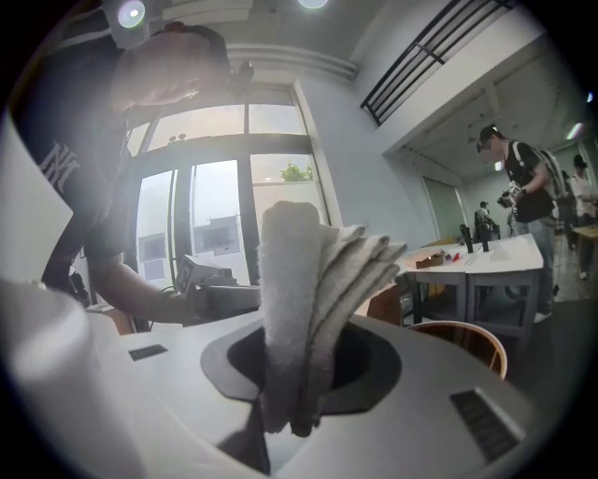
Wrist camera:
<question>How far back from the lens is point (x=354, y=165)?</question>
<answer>5.8 feet</answer>
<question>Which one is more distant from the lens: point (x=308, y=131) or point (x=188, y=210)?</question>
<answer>point (x=308, y=131)</answer>
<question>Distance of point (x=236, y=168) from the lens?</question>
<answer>5.3 feet</answer>
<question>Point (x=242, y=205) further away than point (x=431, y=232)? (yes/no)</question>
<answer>no</answer>
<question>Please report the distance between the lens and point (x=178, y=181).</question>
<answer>4.4 feet</answer>
